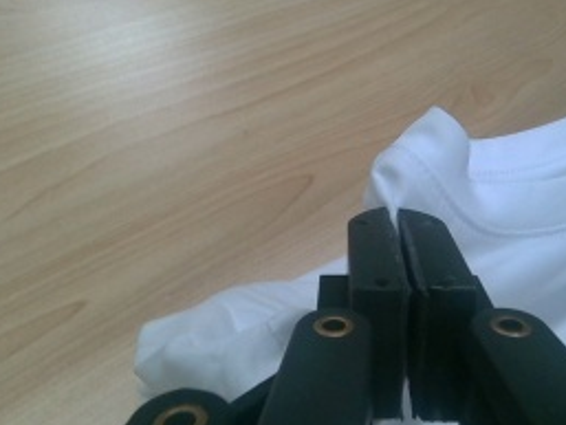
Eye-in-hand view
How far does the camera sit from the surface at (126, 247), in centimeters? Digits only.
18.7
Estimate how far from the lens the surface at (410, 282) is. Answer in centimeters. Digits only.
8.0
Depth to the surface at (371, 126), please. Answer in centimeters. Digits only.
22.3
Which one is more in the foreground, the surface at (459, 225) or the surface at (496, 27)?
surface at (459, 225)
